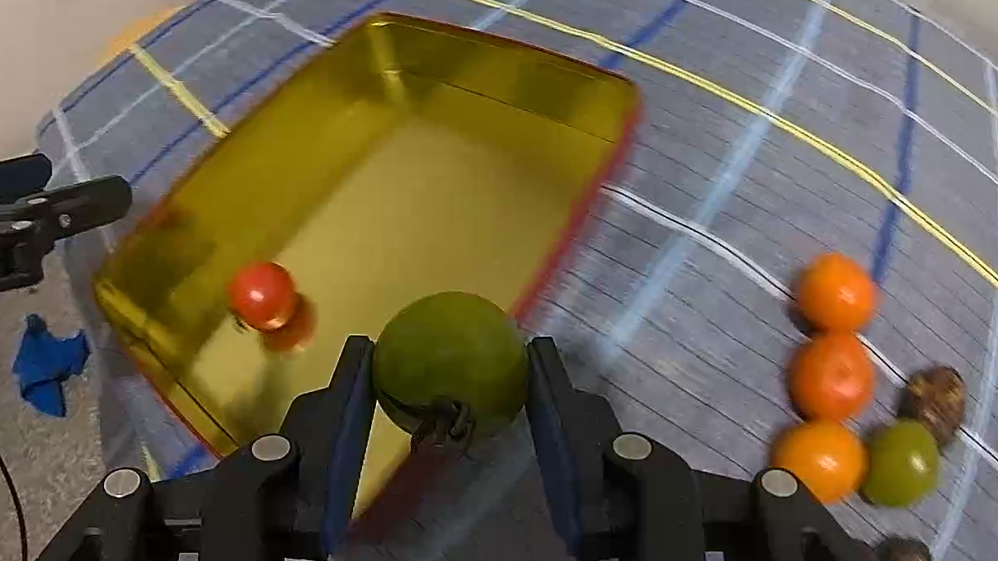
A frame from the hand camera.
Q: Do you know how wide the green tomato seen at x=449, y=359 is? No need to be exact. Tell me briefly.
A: Best guess: 3 cm.
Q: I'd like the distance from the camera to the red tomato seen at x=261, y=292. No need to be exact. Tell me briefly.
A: Close to 21 cm.
